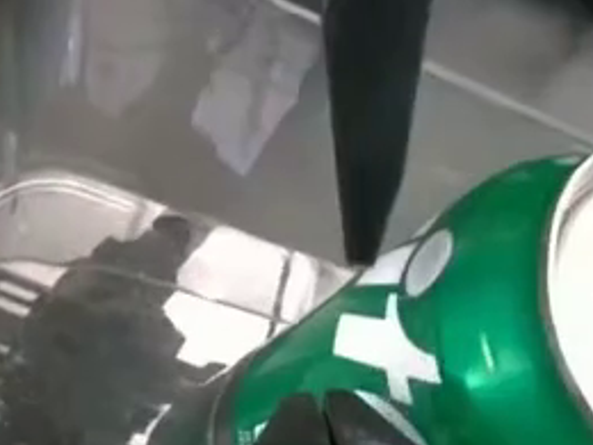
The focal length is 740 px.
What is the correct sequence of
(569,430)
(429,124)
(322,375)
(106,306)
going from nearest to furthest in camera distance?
(569,430)
(322,375)
(106,306)
(429,124)

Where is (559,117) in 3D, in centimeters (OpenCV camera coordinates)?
(10.1, -3.9, 29.7)

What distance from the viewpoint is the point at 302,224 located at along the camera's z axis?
23.5 centimetres

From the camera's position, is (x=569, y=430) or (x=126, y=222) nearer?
(x=569, y=430)

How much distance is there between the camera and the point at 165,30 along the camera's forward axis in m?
0.248

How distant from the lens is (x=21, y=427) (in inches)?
7.08

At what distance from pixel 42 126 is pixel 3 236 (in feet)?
0.123

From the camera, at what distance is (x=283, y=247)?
0.229 m

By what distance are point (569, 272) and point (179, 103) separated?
0.166m

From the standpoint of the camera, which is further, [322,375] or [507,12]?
[507,12]

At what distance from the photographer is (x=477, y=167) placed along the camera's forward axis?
0.272m

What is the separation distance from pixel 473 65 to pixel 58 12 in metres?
0.153

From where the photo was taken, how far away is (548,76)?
0.303 meters

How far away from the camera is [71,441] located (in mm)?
183

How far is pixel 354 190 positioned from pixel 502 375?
0.097ft

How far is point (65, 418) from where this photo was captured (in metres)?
0.184

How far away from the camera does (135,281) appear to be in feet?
0.681

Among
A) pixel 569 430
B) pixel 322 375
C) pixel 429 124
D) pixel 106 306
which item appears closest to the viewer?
pixel 569 430

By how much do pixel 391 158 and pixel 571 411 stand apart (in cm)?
3.7

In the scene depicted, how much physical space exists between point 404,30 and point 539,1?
25.8 centimetres

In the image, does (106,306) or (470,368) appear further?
(106,306)

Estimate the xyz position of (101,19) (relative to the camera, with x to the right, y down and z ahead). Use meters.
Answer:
(-0.064, -0.065, 0.241)

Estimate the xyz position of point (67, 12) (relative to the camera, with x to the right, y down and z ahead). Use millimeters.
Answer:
(-74, -67, 238)
